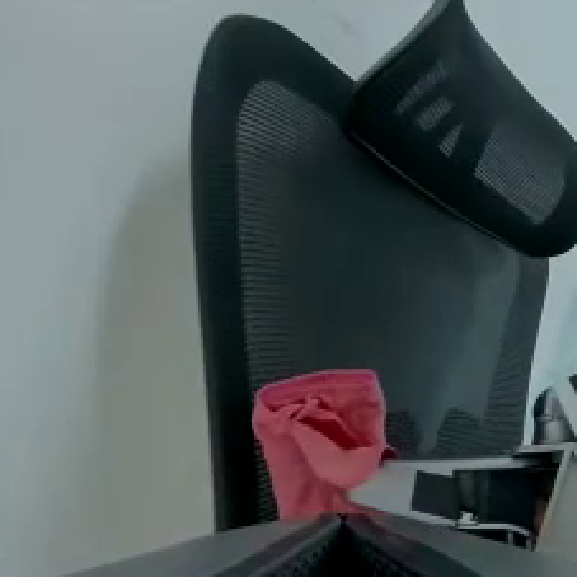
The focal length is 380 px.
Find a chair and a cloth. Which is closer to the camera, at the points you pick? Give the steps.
Chair: pixel (339, 288), depth ≈ 29.5 cm
Cloth: pixel (316, 433), depth ≈ 19.6 cm
Comparison: 19.6 < 29.5
Answer: cloth
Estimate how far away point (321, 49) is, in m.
0.334
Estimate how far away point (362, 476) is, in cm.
19.1
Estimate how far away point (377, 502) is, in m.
0.185
